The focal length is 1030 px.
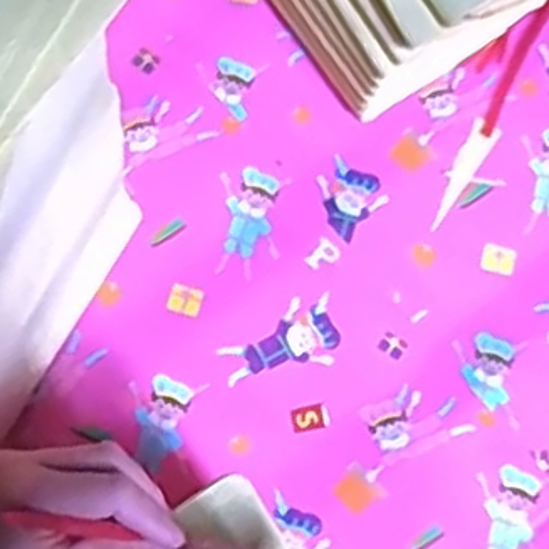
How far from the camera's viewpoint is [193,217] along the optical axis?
2.187 feet

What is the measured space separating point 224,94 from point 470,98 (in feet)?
0.538

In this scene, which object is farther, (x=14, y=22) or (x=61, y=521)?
(x=61, y=521)

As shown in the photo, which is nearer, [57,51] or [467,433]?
[57,51]

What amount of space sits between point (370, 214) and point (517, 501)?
0.665 feet

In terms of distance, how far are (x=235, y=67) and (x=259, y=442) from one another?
0.818 ft

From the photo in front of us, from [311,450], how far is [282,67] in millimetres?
256

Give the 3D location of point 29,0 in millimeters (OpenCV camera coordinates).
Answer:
(-92, -102, 389)

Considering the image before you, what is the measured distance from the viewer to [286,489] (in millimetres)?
630

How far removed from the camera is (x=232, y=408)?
0.639 m

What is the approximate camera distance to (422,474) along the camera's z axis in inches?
25.14

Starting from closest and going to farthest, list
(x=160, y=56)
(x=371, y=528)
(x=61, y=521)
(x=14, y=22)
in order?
(x=14, y=22) → (x=61, y=521) → (x=371, y=528) → (x=160, y=56)

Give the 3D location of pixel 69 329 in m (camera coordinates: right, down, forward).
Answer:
(-0.126, 0.034, 0.625)

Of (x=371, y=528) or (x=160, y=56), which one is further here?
(x=160, y=56)

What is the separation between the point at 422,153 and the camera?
69.6 cm

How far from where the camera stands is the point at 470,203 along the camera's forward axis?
0.691 meters

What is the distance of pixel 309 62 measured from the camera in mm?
711

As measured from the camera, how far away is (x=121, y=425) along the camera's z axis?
2.061 feet

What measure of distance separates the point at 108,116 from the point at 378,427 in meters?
0.259

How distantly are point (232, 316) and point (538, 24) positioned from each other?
0.288 metres

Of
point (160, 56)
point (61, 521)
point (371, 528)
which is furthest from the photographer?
point (160, 56)

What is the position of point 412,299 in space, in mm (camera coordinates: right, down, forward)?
(87, 17, 668)

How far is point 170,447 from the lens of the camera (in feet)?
2.063
